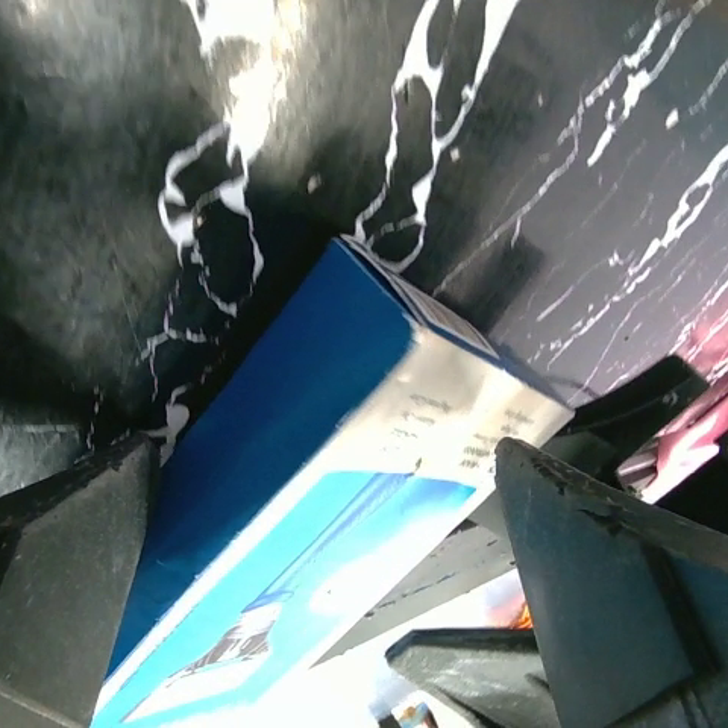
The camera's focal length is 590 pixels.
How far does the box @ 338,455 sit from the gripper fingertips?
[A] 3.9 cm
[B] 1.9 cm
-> [B] 1.9 cm
